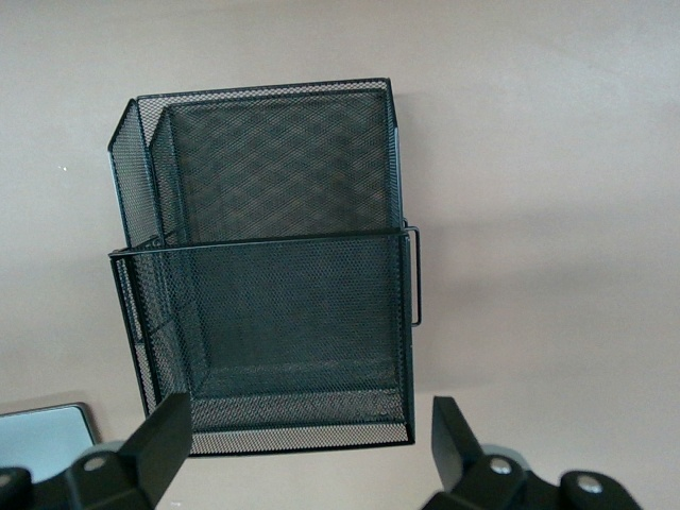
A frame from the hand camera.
the basket at (262, 268) left/right of gripper - left
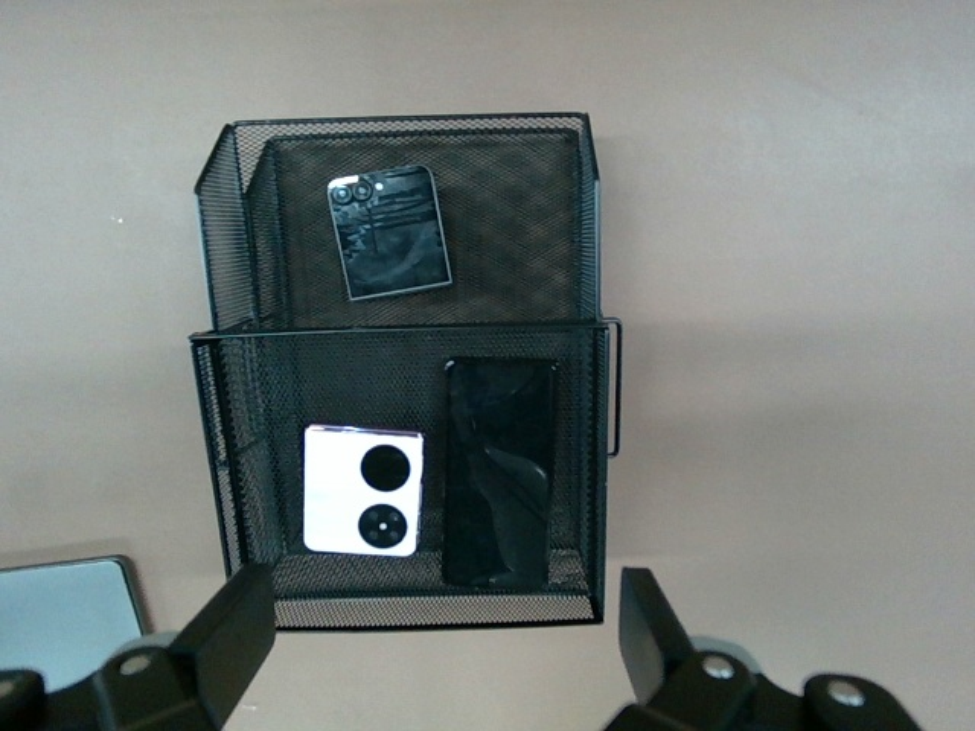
the phone at (387, 221) left/right of gripper - left
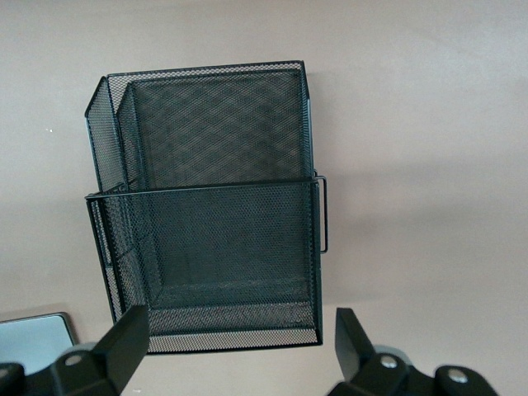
the basket at (204, 210) left/right of gripper - left
